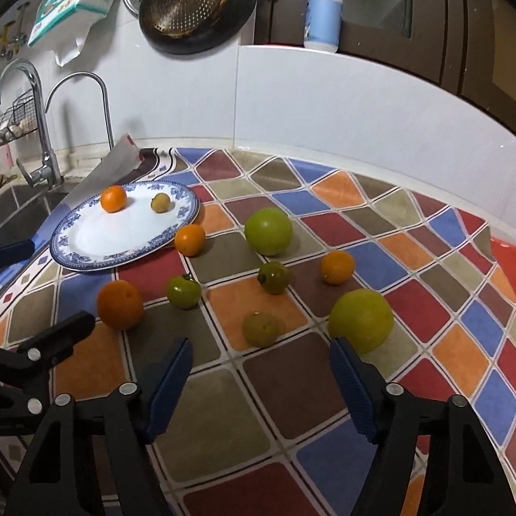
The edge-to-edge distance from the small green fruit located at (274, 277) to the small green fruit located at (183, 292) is 5.0 cm.
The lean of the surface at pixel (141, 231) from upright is 86 deg.
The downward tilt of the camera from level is 41 deg.
